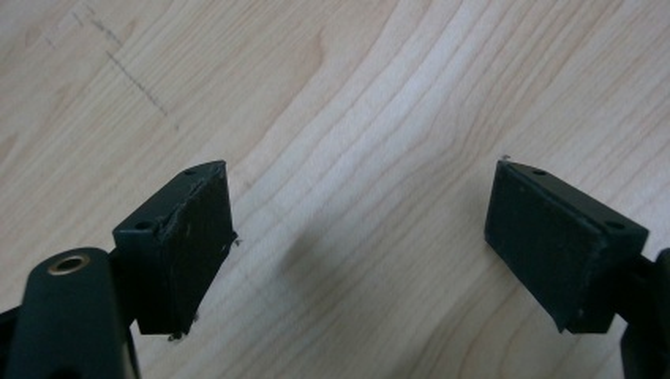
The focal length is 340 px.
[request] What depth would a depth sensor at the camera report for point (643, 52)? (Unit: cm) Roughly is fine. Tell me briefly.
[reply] It's about 12 centimeters away.
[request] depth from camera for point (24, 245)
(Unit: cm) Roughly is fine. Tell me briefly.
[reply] It's roughly 16 centimeters from the lens.
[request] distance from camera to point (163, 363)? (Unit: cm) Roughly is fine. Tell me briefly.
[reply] The depth is 13 centimeters.
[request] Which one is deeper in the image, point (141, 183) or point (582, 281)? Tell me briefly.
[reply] The more distant is point (141, 183).
